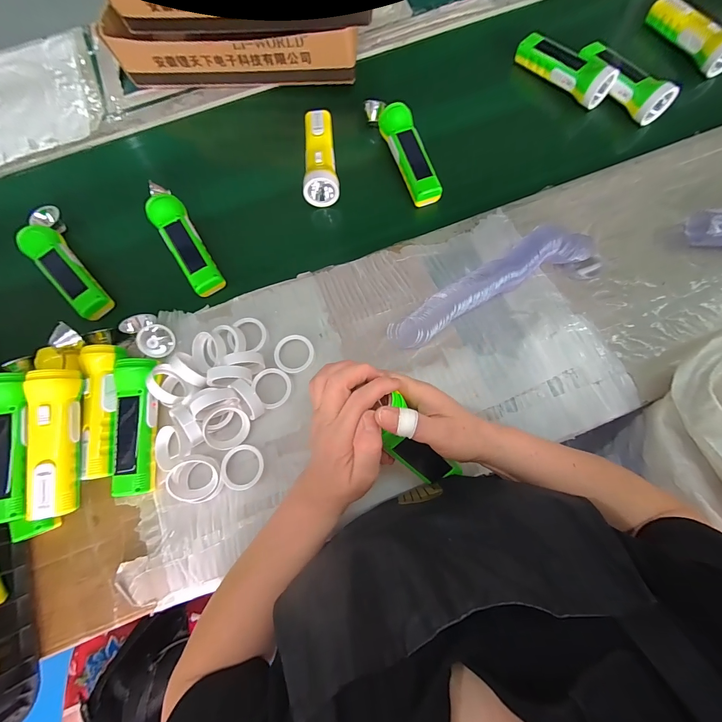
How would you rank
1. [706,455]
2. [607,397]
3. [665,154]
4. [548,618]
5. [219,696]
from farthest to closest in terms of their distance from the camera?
1. [665,154]
2. [607,397]
3. [706,455]
4. [219,696]
5. [548,618]

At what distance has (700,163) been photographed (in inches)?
18.19

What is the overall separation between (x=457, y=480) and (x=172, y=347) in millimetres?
399

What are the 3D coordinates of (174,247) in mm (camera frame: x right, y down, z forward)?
(-262, -160, 457)

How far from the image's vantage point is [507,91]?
567mm

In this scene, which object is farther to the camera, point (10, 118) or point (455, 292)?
point (10, 118)

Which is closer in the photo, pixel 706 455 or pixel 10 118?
pixel 706 455

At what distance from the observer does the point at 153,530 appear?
390 mm

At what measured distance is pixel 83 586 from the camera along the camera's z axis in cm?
37.1

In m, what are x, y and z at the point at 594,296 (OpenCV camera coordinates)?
(0.323, -0.090, 0.451)

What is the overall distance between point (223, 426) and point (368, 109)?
1.698ft

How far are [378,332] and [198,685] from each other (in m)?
0.386

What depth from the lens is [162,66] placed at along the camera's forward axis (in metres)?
0.504

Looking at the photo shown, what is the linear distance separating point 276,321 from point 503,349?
0.315 m

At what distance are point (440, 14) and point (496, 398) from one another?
0.633m

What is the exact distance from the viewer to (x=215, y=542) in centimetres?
37.9

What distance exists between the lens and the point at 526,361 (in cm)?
43.2

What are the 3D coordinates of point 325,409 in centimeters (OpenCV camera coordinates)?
(-3.1, 4.2, 28.3)

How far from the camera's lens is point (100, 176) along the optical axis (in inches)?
21.35

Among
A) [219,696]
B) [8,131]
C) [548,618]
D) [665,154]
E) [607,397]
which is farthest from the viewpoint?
[8,131]

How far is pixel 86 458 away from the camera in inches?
15.32

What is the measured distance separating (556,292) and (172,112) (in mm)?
672

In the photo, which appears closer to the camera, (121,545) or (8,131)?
(121,545)
